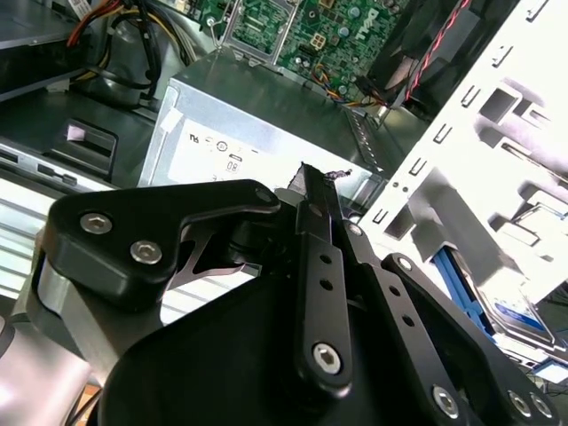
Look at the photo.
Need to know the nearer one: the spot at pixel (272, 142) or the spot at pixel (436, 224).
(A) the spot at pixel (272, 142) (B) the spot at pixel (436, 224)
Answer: (A)
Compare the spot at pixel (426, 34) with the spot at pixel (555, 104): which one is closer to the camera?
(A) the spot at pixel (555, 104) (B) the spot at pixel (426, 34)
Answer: (B)
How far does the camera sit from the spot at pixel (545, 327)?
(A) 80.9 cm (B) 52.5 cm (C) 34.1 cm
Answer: (C)
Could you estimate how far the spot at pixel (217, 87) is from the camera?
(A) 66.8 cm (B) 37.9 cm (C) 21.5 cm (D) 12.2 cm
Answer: (C)
